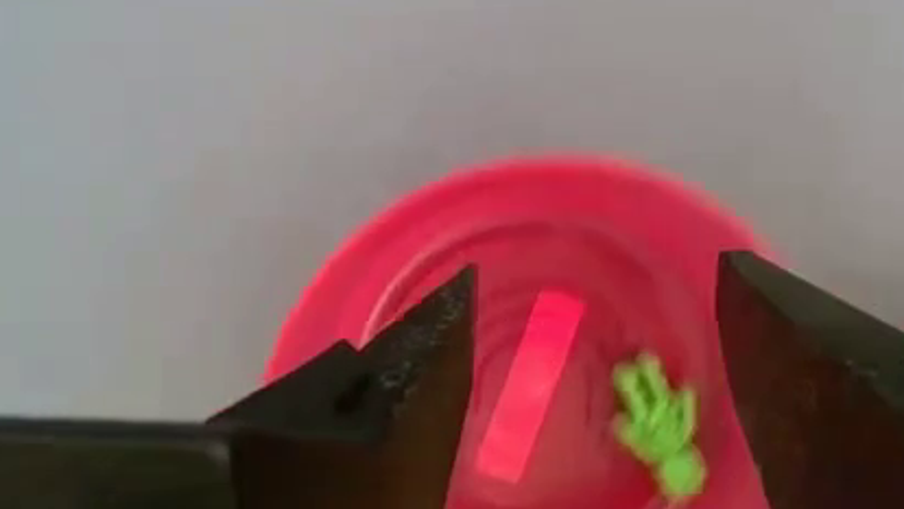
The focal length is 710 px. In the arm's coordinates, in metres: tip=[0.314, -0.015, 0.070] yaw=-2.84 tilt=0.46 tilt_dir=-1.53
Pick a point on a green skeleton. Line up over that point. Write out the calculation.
Green skeleton: pixel (658, 424)
Where the gripper would land: (523, 264)
Offset right in the image ≈ 0.032 m
Offset up in the image ≈ -0.039 m
Image right, in the arm's axes = (cos(yaw), sin(yaw)) = (cos(-2.84), sin(-2.84)) = (-0.955, -0.297)
Image up, in the arm's axes = (-sin(yaw), cos(yaw)) = (0.297, -0.955)
Move = offset right × image right + offset up × image up = 0.032 × (-0.955, -0.297) + (-0.039) × (0.297, -0.955) = (-0.042, 0.028) m
New position = tip + move = (0.314, -0.015) + (-0.042, 0.028) = (0.272, 0.013) m
Length of the move = √((-0.042)² + 0.028²) = 0.050 m
Lined up to begin with (within 0.02 m)? 0.050 ≥ 0.02, so no
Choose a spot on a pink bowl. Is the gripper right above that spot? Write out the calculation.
Pink bowl: pixel (531, 232)
Where the gripper would land: (523, 264)
Offset right in the image ≈ 0.001 m
Offset up in the image ≈ 0.008 m
Image right, in the arm's axes = (cos(yaw), sin(yaw)) = (cos(-2.84), sin(-2.84)) = (-0.955, -0.297)
Image up, in the arm's axes = (-sin(yaw), cos(yaw)) = (0.297, -0.955)
Move = offset right × image right + offset up × image up = 0.001 × (-0.955, -0.297) + 0.008 × (0.297, -0.955) = (0.001, -0.008) m
New position = tip + move = (0.314, -0.015) + (0.001, -0.008) = (0.315, -0.023) m
Length of the move = √(0.001² + (-0.008)²) = 0.008 m
Lined up (within 0.02 m)? 0.008 < 0.02, so yes
